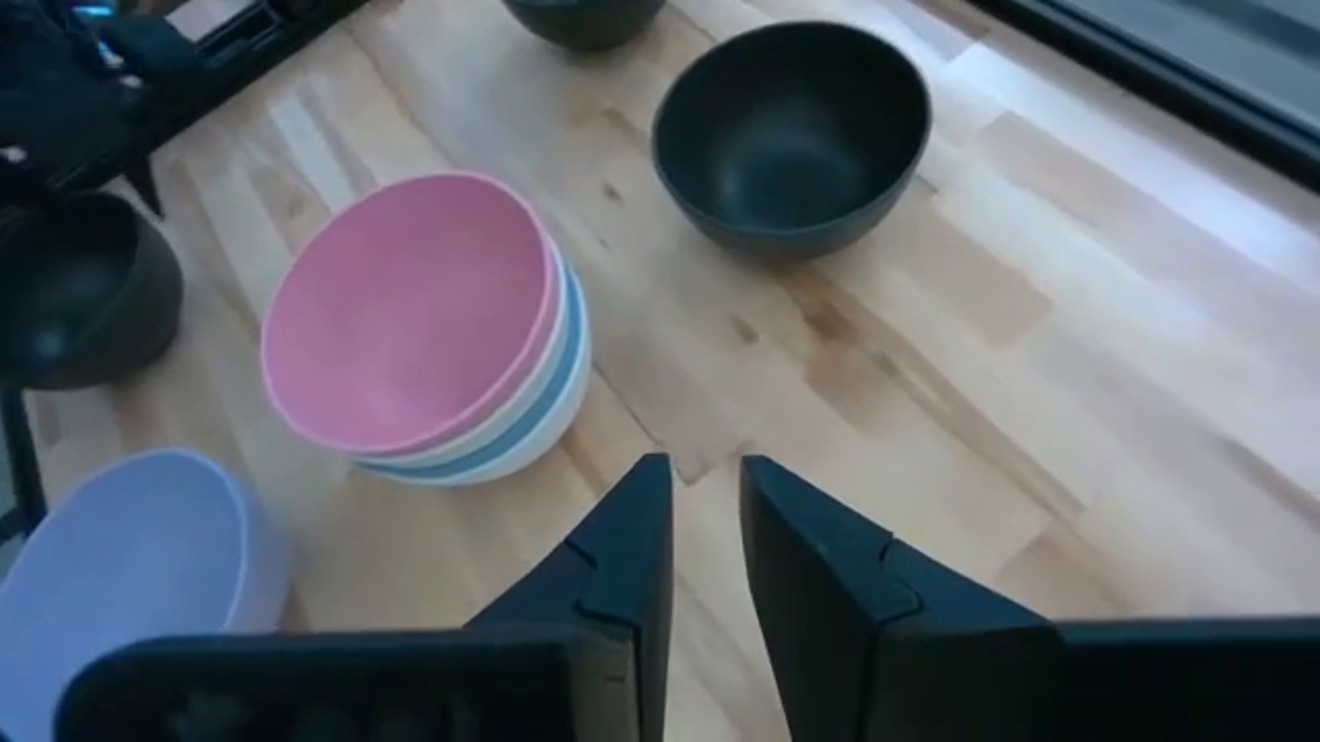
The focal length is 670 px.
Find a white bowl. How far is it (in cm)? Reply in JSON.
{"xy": [529, 440], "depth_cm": 32.7}
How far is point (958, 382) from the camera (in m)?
0.359
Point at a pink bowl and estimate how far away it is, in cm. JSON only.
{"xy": [415, 308], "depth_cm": 37.5}
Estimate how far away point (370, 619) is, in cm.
37.9
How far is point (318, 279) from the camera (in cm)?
34.2
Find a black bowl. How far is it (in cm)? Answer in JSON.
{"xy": [790, 132], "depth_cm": 42.1}
